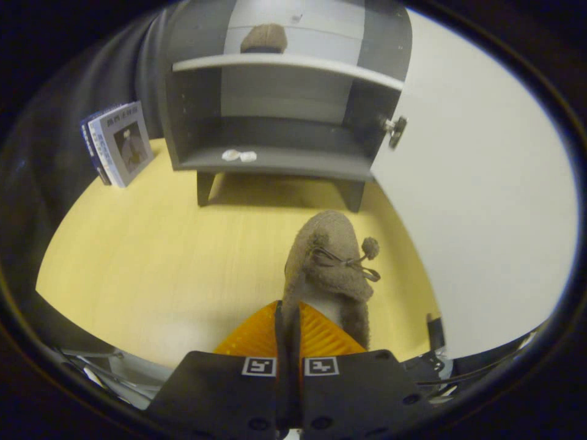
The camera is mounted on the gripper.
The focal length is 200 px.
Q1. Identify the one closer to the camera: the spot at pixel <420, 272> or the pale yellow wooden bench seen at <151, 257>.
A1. The pale yellow wooden bench seen at <151, 257> sits closer.

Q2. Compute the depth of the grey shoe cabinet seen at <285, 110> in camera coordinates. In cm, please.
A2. Maybe 49.2 cm.

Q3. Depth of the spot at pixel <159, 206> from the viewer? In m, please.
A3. Depth: 0.378 m.

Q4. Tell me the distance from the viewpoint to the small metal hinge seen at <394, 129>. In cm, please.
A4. It's 24.7 cm away.

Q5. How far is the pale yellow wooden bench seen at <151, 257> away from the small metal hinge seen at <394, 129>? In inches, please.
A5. I'd say 18.6 in.

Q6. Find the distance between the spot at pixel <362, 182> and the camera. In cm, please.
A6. 38.5 cm or so.

